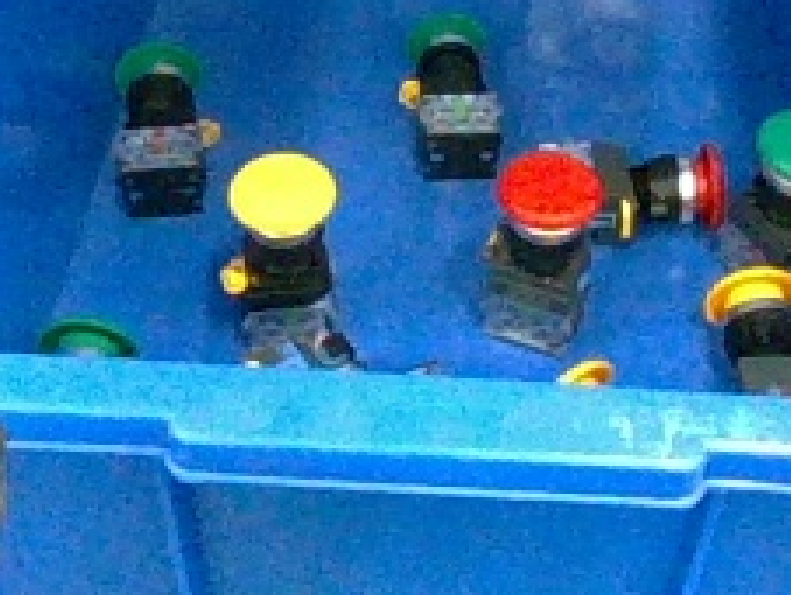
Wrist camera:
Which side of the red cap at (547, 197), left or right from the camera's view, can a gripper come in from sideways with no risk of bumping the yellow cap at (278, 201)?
right
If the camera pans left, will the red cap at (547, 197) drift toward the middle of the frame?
no
